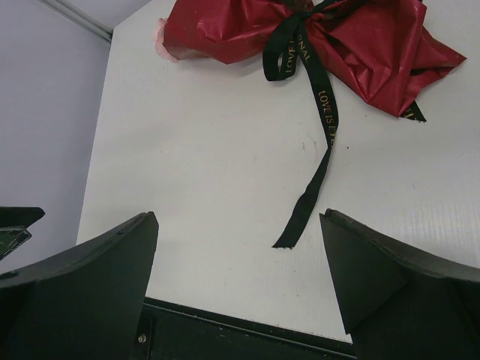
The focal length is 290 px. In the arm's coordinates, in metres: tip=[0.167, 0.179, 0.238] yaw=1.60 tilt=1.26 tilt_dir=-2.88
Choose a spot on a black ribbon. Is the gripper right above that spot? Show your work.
Black ribbon: pixel (289, 41)
Spot straight below the gripper: (358, 248)
Gap right in the picture ≈ -0.040 m
Gap up in the picture ≈ 0.262 m
Picture right, in the arm's axes = (cos(yaw), sin(yaw)) = (cos(1.60), sin(1.60)) = (-0.029, 1.000)
Picture up, in the arm's axes = (-sin(yaw), cos(yaw)) = (-1.000, -0.029)
Move = gap right × picture right + gap up × picture up = -0.040 × (-0.029, 1.000) + 0.262 × (-1.000, -0.029) = (-0.261, -0.048) m
Goal = tip + move = (0.167, 0.179) + (-0.261, -0.048) = (-0.094, 0.131) m
Length of the move = √((-0.261)² + (-0.048)²) = 0.265 m
Lined up (within 0.02 m)? 0.265 ≥ 0.02, so no
